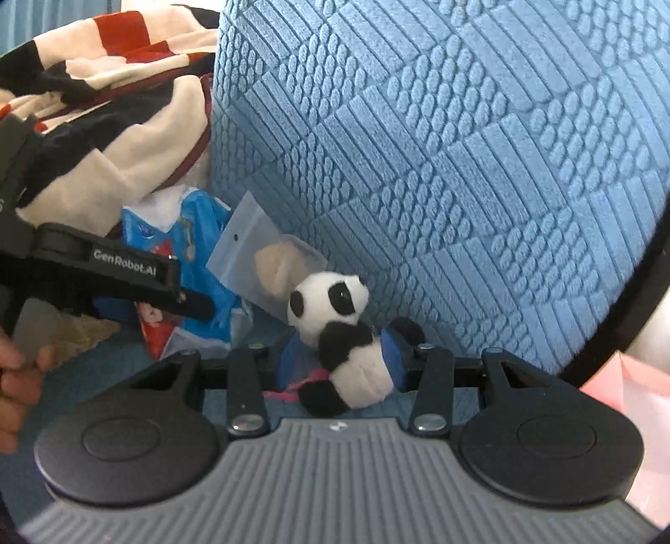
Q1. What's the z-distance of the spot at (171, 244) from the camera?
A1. That's 9.3 inches.

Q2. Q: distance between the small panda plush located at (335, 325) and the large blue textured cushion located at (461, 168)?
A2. I'd say 5.1 inches.

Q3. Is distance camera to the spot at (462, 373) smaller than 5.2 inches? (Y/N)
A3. Y.

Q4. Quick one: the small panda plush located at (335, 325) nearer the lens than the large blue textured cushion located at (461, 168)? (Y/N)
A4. N.

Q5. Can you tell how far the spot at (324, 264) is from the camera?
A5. The depth is 10.6 inches.

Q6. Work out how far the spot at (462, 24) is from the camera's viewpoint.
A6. About 5.0 inches from the camera.

